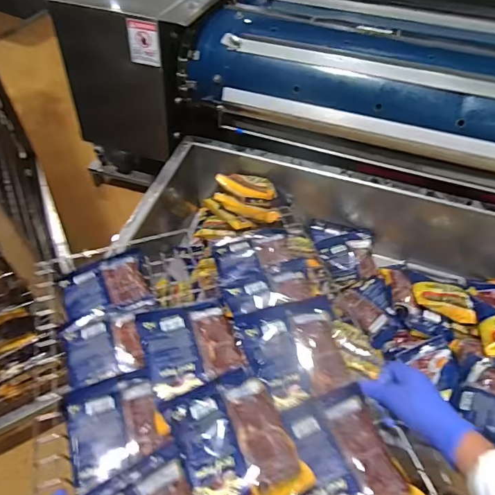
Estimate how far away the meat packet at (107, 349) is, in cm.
59.1
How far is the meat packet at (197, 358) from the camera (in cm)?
59.9
